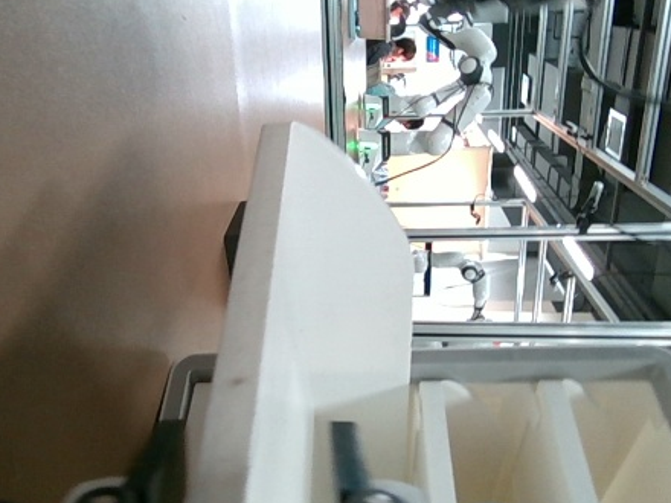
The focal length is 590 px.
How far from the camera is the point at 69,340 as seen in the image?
0.751 feet

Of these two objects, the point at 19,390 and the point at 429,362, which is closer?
the point at 19,390

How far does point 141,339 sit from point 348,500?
0.209 metres

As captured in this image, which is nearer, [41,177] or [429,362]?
[41,177]

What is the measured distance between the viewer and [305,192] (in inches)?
8.99

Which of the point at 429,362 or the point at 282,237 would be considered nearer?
the point at 282,237

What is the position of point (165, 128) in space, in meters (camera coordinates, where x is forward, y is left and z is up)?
(0.338, 0.099, 0.072)

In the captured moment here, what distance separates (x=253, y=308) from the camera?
16.4 centimetres

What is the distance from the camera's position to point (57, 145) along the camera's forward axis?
220 mm

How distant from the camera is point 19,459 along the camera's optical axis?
19.5cm

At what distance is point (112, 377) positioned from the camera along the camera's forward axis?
26.7 centimetres

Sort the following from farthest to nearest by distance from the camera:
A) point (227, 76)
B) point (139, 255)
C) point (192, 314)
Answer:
1. point (227, 76)
2. point (192, 314)
3. point (139, 255)

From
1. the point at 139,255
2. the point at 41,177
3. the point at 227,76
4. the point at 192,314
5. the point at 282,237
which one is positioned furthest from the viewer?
the point at 227,76

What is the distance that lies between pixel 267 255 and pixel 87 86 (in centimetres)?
12.8

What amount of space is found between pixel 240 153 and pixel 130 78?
0.780 ft

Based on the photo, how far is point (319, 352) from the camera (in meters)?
0.297

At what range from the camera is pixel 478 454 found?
0.387 meters

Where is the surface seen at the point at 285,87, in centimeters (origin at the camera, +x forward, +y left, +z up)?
(78.6, 6.7, 21.9)

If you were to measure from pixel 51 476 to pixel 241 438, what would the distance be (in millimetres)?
123

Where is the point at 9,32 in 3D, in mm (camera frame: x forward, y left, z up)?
(190, 109, 74)

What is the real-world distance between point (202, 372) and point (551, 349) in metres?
0.203

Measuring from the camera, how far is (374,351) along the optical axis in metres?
0.328

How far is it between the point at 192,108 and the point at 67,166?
173 millimetres
